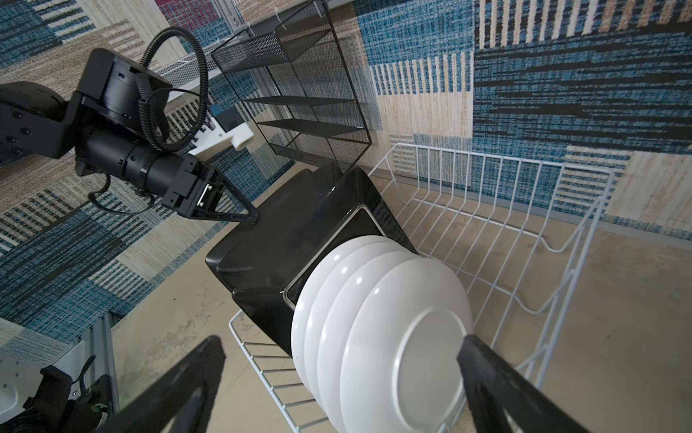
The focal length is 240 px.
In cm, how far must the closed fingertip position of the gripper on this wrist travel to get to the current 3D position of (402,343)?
15.5

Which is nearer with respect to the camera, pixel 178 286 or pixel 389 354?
pixel 389 354

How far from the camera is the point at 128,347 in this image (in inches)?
21.93

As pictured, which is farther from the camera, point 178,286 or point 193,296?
point 178,286

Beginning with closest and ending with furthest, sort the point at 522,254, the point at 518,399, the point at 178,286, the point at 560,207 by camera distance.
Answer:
the point at 518,399
the point at 522,254
the point at 560,207
the point at 178,286

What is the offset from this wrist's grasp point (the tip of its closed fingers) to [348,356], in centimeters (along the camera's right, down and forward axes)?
(0.7, 6.8, 12.2)

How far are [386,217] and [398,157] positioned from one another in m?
0.33

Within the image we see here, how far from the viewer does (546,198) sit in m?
0.45

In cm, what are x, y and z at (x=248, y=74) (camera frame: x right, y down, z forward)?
(-29.9, -41.6, 77.7)

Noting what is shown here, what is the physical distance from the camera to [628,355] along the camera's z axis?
0.28 metres

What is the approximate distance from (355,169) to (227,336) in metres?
0.41

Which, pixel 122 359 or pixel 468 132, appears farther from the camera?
pixel 122 359

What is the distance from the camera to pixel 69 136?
249 mm

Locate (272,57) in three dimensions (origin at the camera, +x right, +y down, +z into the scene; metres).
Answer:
(-0.128, -0.268, 0.445)

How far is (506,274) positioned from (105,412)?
75.1cm

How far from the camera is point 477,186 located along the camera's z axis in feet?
1.72

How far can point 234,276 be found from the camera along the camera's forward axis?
0.969 feet

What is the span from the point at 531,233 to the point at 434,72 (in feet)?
1.02

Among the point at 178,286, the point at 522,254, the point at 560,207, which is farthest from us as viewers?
the point at 178,286

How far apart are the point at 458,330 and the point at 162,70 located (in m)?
0.83

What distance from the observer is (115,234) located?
646 millimetres

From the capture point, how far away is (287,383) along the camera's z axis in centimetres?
38.7

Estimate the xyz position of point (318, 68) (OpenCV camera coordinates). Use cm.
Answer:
(-6.0, -34.6, 62.0)

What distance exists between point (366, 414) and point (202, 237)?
772mm

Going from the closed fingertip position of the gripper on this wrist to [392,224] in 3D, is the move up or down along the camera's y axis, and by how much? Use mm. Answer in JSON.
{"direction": "up", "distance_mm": 36}

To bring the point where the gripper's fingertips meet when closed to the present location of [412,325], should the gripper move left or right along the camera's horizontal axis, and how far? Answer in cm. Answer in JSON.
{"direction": "right", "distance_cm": 6.8}

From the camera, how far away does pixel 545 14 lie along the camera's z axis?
0.31 metres
